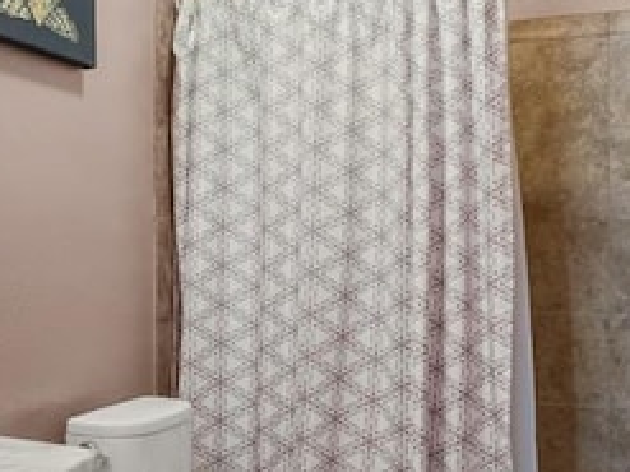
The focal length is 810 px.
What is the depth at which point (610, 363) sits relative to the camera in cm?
268

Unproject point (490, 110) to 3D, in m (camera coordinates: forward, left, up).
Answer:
(2.06, -0.42, 0.30)

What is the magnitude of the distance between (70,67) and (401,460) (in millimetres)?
1270

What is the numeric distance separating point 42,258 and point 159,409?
0.44 metres

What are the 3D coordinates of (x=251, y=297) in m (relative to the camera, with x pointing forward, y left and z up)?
(2.22, 0.18, -0.17)

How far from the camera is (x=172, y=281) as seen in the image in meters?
2.35

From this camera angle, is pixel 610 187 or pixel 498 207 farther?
pixel 610 187

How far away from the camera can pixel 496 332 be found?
2.01 metres

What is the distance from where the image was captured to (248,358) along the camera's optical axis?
2.21 meters

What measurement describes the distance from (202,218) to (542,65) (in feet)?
4.13

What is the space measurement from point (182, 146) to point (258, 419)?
2.62 feet

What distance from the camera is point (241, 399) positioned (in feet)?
7.26

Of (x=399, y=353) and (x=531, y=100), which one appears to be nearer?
(x=399, y=353)

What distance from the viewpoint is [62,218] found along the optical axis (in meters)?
1.88

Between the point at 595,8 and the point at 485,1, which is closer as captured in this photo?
the point at 485,1

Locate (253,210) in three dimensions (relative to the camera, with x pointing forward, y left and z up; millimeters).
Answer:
(2241, 177, 69)

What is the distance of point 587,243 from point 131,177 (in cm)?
147

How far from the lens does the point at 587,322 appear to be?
2.70 m

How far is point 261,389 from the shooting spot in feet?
7.22

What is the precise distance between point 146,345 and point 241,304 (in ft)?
0.95

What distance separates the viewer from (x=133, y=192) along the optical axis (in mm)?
2183
